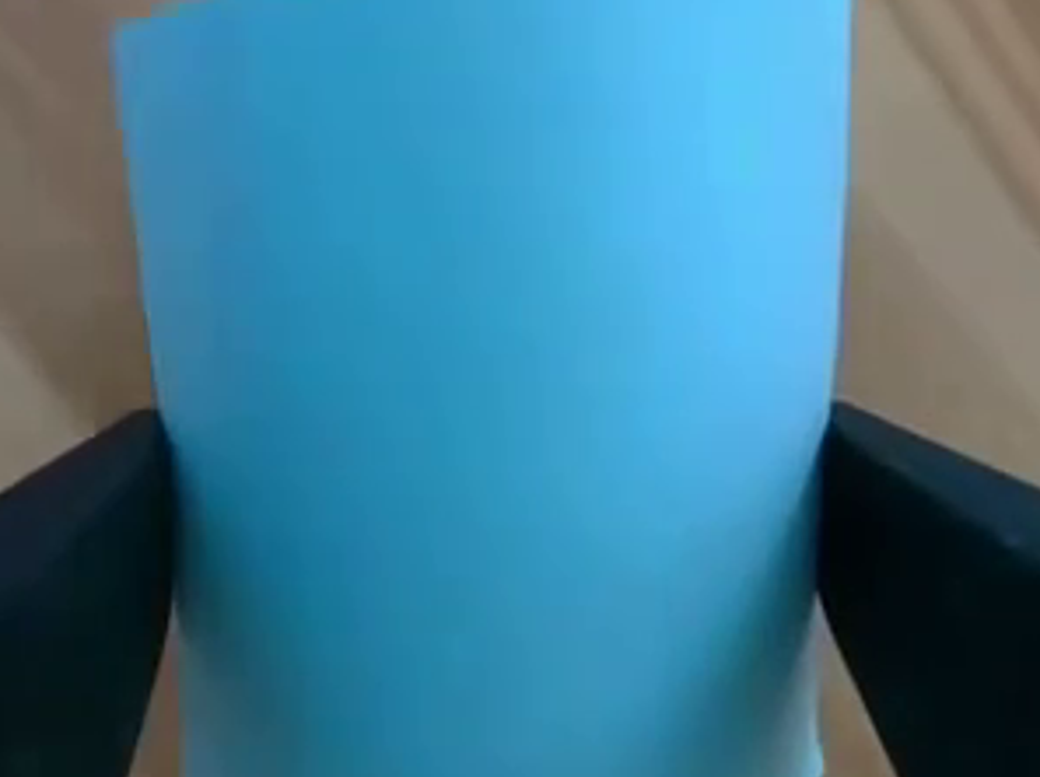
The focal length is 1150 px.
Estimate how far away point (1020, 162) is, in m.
0.133
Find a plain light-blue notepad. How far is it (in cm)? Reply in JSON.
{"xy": [488, 138], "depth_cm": 7.6}
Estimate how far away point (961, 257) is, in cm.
13.4
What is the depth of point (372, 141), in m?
0.077
